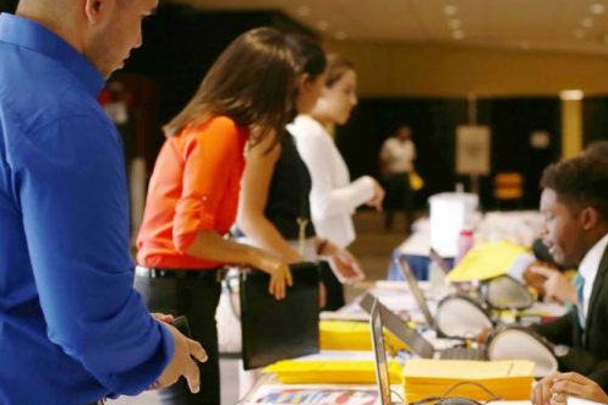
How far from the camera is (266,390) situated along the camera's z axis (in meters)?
2.85

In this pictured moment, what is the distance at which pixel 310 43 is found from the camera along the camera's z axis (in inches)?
143

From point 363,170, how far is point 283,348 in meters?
21.8

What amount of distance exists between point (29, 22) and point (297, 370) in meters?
1.46

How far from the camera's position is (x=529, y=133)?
24.5 meters

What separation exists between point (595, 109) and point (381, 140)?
457 cm

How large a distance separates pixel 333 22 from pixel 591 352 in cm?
1749

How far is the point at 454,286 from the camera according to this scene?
15.5ft

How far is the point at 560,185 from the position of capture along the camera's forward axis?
323cm

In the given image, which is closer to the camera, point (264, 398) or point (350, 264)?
point (264, 398)

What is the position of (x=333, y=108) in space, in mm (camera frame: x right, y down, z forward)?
(123, -393, 4915)

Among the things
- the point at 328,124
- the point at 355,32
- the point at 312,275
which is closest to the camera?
the point at 312,275

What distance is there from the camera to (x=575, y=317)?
349 centimetres

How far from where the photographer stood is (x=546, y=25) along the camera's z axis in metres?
20.4

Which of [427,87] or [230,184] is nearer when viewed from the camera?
[230,184]

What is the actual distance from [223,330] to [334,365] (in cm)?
65

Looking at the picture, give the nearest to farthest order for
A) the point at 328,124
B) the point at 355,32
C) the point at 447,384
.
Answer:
1. the point at 447,384
2. the point at 328,124
3. the point at 355,32

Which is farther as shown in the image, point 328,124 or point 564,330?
point 328,124

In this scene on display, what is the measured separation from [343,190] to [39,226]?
3250 mm

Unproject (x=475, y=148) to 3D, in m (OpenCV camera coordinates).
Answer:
(3.44, -1.08, 23.47)

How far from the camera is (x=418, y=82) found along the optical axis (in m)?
25.2

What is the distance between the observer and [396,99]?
24760 millimetres

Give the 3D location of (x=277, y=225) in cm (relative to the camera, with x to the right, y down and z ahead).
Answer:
(-8, 7, 375)
